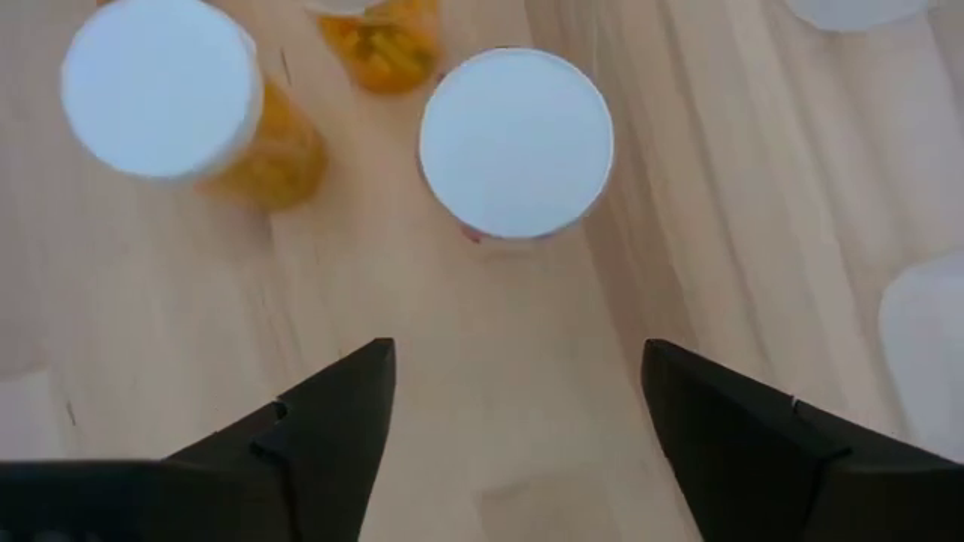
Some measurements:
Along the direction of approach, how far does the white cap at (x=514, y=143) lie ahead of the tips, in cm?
roughly 2.0 centimeters
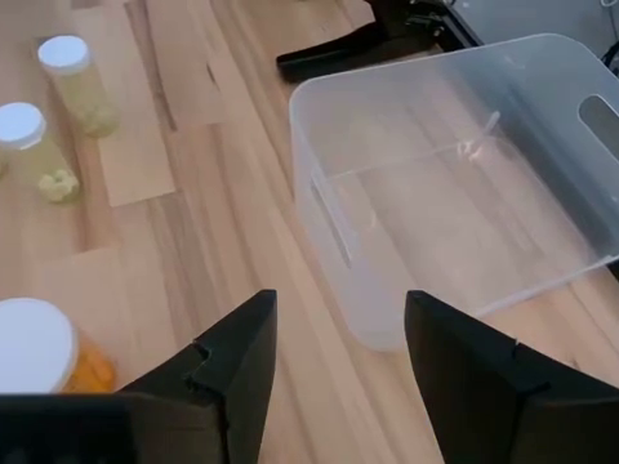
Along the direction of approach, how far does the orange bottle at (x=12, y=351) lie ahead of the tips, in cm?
roughly 3.3 centimeters
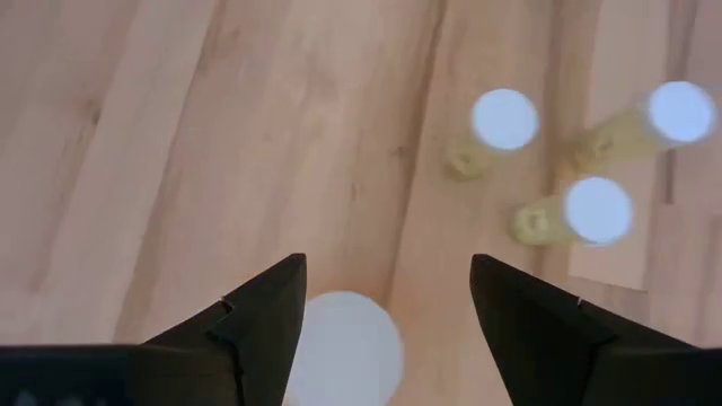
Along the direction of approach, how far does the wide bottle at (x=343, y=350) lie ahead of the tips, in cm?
roughly 0.7 centimeters
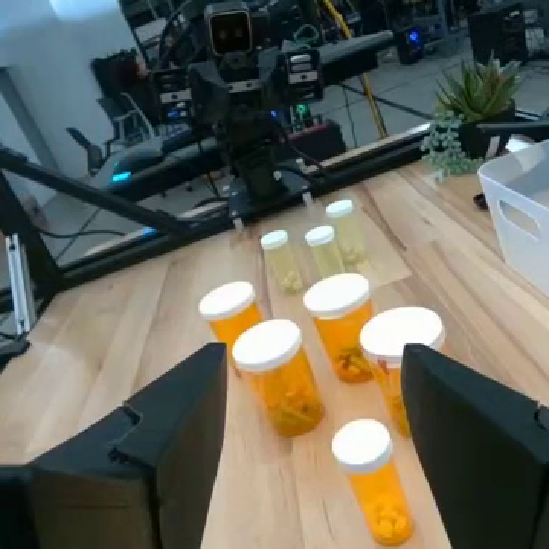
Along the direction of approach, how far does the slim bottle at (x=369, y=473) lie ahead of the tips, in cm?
roughly 7.8 centimeters
